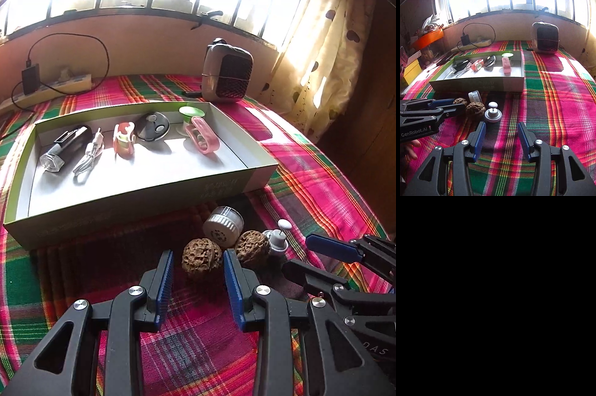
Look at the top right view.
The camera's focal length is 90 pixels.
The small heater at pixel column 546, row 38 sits 26 centimetres from the camera.
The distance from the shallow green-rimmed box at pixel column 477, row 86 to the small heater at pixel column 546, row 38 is 31 centimetres.
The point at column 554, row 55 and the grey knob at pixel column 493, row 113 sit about 36 centimetres from each other.
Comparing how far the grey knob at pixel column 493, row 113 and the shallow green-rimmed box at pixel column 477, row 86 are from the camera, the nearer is the grey knob.
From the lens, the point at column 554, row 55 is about 30 centimetres away.
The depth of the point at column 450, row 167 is 9 centimetres.
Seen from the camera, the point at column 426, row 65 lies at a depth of 48 centimetres.
